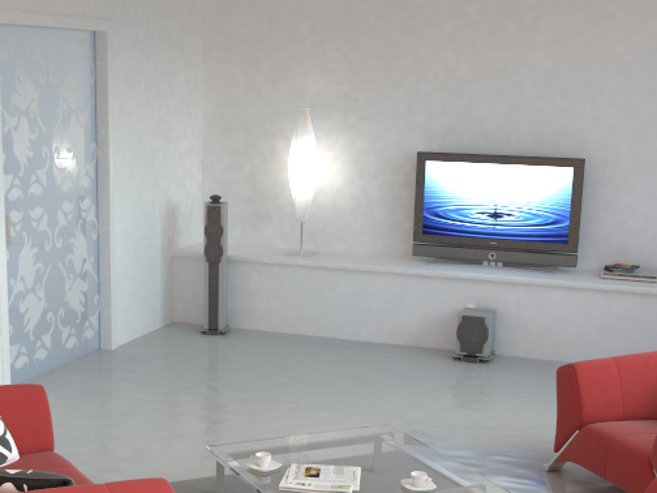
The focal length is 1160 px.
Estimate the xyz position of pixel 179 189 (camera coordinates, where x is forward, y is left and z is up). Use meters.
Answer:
(10.22, 1.32, 0.50)

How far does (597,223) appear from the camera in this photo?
963cm

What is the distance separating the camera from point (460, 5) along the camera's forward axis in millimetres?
9747

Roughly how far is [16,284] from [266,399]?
6.33 feet

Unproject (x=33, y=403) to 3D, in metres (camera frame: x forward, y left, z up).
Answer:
(5.52, 1.44, -0.76)

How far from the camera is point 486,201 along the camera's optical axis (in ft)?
31.6

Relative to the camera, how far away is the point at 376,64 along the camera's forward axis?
32.9 ft

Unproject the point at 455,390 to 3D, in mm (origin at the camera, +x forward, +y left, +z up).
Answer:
(8277, -909, -1033)

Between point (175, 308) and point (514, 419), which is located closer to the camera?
point (514, 419)

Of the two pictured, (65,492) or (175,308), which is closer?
(65,492)

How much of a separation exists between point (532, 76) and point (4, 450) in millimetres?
5886

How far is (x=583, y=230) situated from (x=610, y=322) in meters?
0.93

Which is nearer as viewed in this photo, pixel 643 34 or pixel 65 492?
pixel 65 492

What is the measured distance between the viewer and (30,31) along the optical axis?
801 cm

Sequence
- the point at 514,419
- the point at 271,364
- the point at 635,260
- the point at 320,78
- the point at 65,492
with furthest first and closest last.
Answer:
the point at 320,78
the point at 635,260
the point at 271,364
the point at 514,419
the point at 65,492

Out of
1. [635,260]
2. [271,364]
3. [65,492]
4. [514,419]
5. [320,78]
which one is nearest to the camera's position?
[65,492]

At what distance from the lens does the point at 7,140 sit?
25.6ft

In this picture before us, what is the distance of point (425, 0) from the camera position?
9833 mm

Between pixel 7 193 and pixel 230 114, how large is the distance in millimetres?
3078

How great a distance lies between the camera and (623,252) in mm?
9586

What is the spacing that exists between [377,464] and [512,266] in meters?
4.24

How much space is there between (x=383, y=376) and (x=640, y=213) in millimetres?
2588

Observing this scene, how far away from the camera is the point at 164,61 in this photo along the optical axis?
9801 mm
